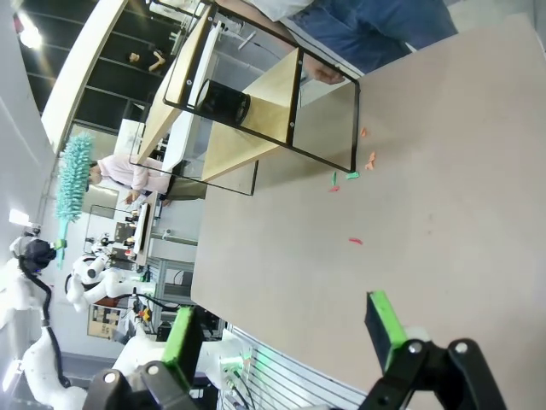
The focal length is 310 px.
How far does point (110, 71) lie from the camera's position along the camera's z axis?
4.824 m

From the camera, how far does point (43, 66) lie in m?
4.073

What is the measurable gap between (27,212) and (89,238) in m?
1.483

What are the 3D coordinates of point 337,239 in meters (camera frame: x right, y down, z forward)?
(0.121, 0.053, 0.564)

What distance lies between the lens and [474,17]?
113.7 centimetres

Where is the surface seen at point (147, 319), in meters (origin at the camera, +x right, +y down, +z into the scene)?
(-1.020, 0.873, 2.235)

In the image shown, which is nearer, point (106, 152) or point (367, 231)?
point (367, 231)

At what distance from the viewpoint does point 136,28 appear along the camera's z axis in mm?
4798

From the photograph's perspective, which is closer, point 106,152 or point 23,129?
point 23,129

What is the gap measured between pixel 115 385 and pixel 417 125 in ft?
1.680

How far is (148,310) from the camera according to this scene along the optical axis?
2.219m

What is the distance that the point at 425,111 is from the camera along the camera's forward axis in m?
0.443

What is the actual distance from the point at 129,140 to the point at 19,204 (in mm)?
2078

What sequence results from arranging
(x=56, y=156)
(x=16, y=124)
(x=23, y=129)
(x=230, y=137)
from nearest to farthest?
(x=230, y=137), (x=16, y=124), (x=23, y=129), (x=56, y=156)

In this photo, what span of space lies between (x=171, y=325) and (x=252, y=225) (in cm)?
182.9

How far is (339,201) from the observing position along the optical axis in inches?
22.93

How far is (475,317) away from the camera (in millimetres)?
314

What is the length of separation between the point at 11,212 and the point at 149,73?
3621 millimetres

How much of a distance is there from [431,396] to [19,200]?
492.2cm

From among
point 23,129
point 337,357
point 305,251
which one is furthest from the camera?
point 23,129

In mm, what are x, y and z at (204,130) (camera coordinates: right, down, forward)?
(-536, -630, 2292)

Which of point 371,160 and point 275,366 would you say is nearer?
point 371,160

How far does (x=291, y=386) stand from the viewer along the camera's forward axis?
0.776 m
